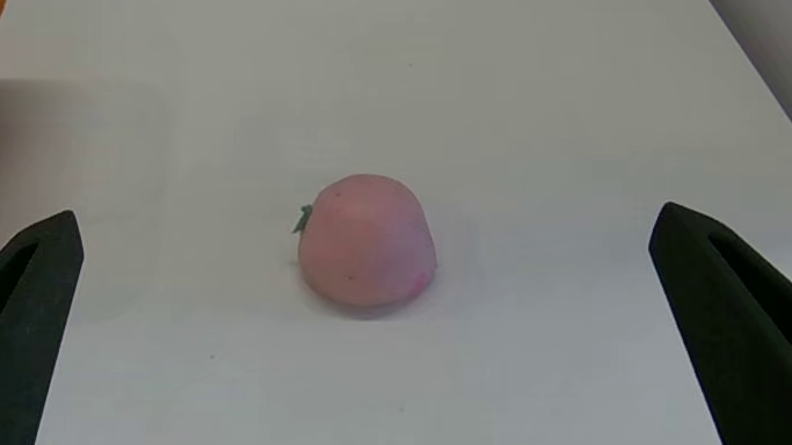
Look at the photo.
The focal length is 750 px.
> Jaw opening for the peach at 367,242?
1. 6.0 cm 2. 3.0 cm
1
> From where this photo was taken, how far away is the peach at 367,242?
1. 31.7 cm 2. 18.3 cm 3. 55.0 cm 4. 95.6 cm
1
